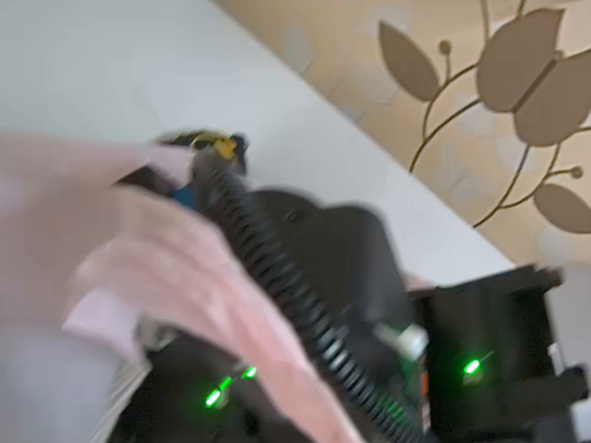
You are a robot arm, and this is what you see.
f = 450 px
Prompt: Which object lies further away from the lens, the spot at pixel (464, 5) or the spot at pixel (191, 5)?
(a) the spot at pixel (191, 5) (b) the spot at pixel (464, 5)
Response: a

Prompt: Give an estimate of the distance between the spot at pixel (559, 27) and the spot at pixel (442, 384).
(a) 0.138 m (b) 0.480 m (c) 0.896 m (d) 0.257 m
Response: b

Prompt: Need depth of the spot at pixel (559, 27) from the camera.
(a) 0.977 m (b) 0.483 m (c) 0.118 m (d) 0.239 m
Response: b

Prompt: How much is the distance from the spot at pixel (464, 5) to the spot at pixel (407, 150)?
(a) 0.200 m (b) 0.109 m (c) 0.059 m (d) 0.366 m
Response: a

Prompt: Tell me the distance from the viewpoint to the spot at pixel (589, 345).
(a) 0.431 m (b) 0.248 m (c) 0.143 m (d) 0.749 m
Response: c

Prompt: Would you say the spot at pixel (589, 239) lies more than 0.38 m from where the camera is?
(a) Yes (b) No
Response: a

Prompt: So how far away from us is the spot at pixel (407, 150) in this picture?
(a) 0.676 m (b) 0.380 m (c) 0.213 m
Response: a

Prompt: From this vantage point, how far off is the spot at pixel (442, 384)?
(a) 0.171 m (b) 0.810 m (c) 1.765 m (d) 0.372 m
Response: a

